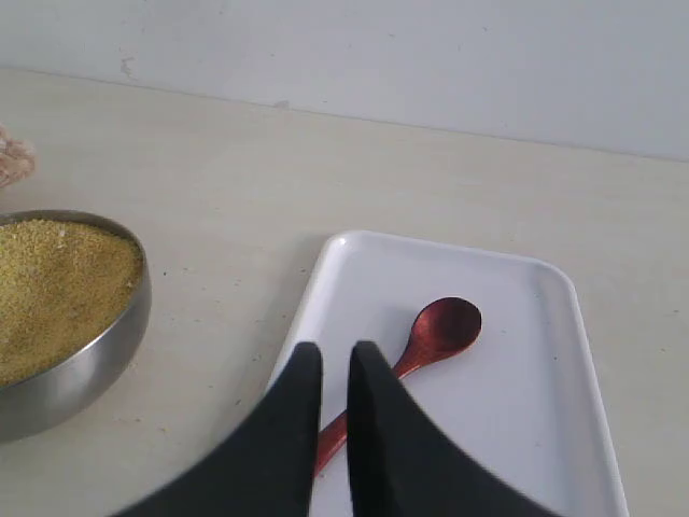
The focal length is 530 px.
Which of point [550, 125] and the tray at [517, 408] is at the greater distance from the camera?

Point [550, 125]

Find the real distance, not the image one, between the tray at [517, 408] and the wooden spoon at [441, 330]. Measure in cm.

6.6 cm

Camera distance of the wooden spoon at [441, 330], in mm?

359 mm

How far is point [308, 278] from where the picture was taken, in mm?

419 mm

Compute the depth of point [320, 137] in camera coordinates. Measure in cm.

62.5 cm

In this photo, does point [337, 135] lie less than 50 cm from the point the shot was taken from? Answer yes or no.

No

